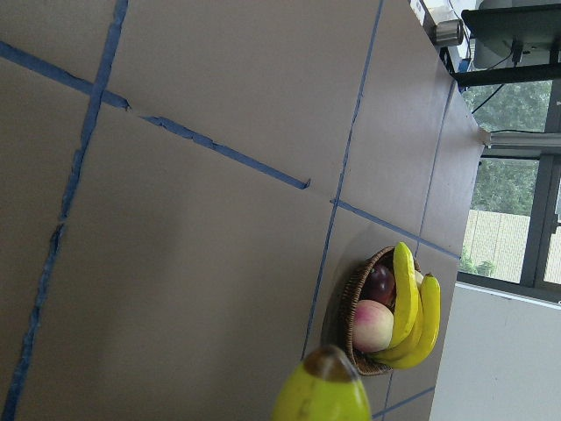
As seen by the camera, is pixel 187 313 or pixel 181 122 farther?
pixel 187 313

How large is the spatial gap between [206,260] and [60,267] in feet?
0.493

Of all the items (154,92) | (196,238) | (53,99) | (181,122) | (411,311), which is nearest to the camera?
(53,99)

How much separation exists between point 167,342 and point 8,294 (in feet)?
0.528

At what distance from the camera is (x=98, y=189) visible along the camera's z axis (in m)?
0.333

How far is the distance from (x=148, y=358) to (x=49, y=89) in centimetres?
25.3

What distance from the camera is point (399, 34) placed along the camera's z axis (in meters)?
0.731

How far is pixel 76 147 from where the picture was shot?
12.39 inches

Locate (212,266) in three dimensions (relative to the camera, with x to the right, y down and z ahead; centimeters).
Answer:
(-7.4, 5.8, 44.3)

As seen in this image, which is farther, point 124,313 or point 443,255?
point 443,255

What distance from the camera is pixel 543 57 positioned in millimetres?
1068

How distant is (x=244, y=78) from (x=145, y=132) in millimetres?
142

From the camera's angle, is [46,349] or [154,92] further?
[154,92]

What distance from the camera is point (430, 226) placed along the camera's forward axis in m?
0.996

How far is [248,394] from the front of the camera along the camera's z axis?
52.0 cm

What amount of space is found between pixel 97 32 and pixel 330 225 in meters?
0.413

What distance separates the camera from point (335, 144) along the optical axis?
23.92 inches

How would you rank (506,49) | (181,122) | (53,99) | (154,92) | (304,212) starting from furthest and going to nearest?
(506,49), (304,212), (181,122), (154,92), (53,99)

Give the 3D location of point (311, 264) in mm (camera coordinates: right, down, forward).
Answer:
(45, 76, 598)

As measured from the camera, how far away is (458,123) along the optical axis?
107.2 centimetres

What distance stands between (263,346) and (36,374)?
28.0cm

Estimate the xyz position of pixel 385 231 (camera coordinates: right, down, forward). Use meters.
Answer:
(0.202, 0.037, 0.790)

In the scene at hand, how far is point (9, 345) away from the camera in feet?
0.965
